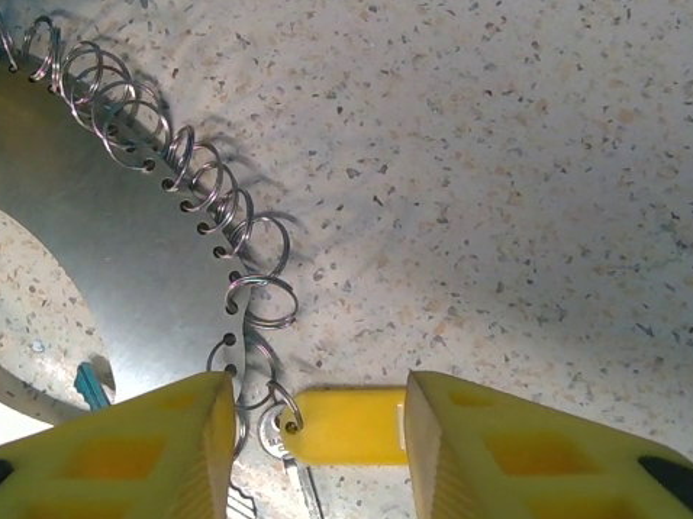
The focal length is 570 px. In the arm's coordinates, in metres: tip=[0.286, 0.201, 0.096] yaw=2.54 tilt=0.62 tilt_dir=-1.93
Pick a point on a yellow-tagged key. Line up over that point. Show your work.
Yellow-tagged key: pixel (345, 426)
Where the gripper would land: (365, 337)
Gap right in the image ≈ -0.007 m
Gap up in the image ≈ -0.027 m
Image right, in the arm's axes = (cos(yaw), sin(yaw)) = (cos(2.54), sin(2.54)) = (-0.824, 0.566)
Image up, in the arm's axes = (-sin(yaw), cos(yaw)) = (-0.566, -0.824)
Move = gap right * image right + gap up * image up = -0.007 * (-0.824, 0.566) + (-0.027) * (-0.566, -0.824) = (0.021, 0.018) m
Target = tip + move = (0.286, 0.201) + (0.021, 0.018) = (0.307, 0.219) m
Length of the move = sqrt(0.021^2 + 0.018^2) = 0.028 m
Lined up already (within 0.02 m)? 0.028 >= 0.02, so no
